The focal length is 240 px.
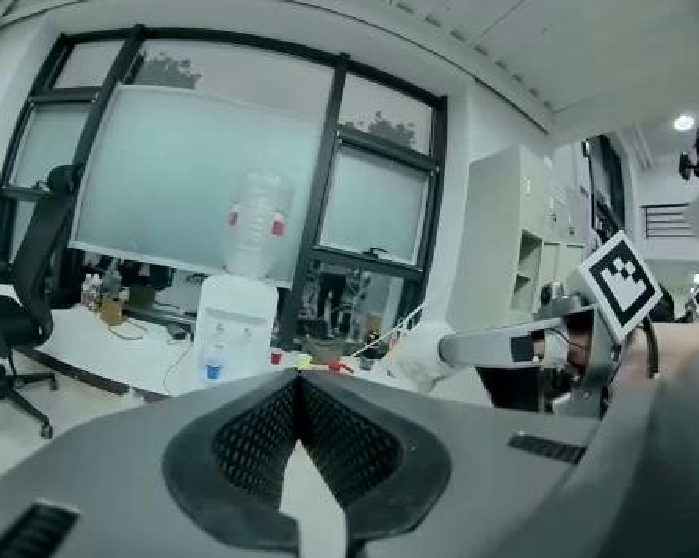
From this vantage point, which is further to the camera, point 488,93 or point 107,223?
point 488,93

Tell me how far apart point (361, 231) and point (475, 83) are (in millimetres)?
1624

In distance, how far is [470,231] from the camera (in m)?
1.496

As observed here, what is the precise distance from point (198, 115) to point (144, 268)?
3.856 ft

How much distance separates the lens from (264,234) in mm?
881

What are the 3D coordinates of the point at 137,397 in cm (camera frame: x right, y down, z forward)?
(-113.5, 70.7, 92.1)

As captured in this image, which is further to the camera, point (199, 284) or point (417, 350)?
point (199, 284)

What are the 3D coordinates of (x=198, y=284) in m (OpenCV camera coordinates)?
(-1.046, 0.053, 1.434)

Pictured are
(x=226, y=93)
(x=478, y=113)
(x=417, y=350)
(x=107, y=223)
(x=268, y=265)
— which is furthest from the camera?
(x=478, y=113)

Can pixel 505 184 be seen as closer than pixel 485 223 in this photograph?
Yes

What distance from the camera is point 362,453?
69mm

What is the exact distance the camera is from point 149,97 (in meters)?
1.022

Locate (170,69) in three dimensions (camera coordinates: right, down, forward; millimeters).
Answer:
(-1269, -1607, 1057)

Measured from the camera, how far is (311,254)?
150.0 centimetres

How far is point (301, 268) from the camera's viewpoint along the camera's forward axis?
1.489 m

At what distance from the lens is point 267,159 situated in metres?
1.389

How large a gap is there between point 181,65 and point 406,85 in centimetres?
186.1

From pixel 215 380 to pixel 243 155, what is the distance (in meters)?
1.355

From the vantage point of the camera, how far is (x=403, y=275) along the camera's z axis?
1775 millimetres

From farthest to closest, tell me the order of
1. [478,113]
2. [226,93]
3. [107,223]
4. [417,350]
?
[478,113]
[226,93]
[107,223]
[417,350]

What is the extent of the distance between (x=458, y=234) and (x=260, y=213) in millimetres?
1314

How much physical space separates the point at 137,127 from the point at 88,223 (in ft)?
2.566

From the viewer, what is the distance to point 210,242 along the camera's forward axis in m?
1.331
